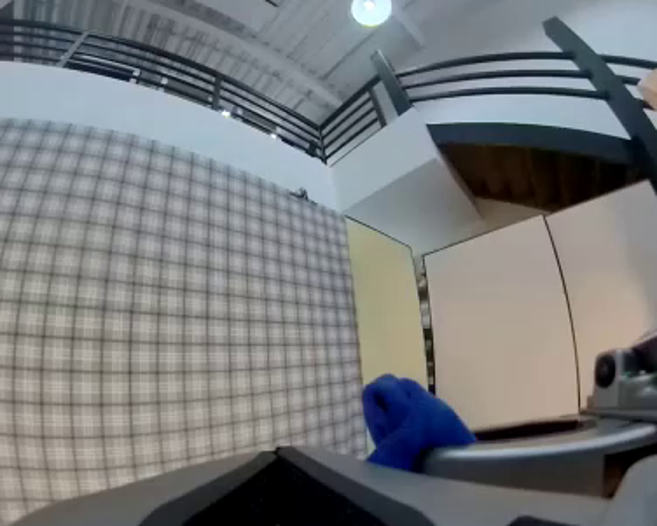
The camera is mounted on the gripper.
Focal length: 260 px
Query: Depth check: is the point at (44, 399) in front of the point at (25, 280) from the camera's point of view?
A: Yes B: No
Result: A: Yes
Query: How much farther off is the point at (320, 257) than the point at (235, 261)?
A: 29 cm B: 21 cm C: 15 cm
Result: A: 29 cm
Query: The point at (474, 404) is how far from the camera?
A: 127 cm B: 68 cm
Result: A: 127 cm
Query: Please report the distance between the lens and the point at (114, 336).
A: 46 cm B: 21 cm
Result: A: 46 cm
